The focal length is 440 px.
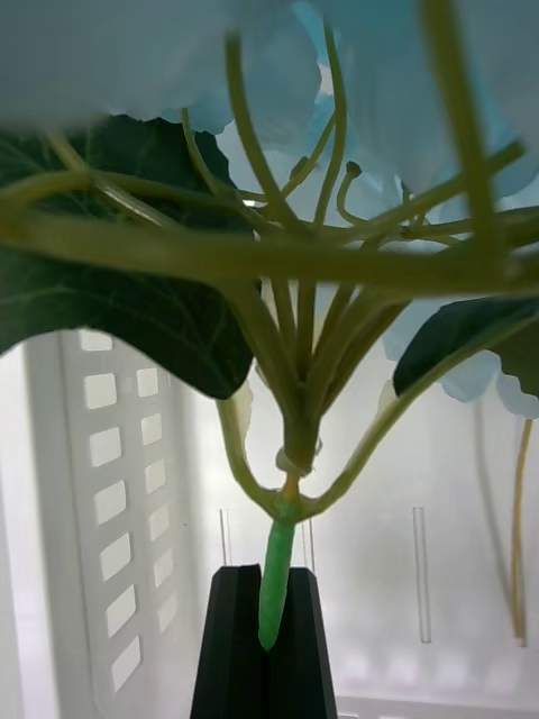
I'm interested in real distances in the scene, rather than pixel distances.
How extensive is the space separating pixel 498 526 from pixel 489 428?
0.05 m

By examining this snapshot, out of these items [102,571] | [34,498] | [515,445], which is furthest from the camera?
[515,445]

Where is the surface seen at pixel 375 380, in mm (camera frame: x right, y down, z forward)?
(58, 11, 236)

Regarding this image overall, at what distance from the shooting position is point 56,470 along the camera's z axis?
159 mm

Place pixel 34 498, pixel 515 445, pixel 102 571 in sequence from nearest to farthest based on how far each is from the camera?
1. pixel 34 498
2. pixel 102 571
3. pixel 515 445

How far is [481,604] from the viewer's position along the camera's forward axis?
231mm

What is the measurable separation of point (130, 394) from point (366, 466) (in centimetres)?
13.0

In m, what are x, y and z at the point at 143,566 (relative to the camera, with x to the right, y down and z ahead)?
(-0.059, 0.098, 0.207)

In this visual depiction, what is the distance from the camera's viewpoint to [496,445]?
0.23 meters

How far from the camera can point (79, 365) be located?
17.6cm

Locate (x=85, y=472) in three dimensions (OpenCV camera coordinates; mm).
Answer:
(-72, 44, 173)

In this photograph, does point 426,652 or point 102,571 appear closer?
point 102,571

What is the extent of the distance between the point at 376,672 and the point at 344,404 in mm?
152

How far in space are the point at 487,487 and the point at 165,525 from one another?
0.17m

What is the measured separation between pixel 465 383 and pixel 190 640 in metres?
0.20

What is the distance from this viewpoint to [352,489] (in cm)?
24.3

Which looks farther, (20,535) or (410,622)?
(410,622)

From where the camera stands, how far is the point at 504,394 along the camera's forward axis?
0.734 ft

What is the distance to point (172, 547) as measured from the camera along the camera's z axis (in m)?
0.23

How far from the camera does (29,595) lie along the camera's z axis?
14.9cm

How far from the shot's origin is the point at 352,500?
0.796 feet

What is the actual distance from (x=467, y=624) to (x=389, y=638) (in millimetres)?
43

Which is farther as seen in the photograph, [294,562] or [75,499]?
[294,562]
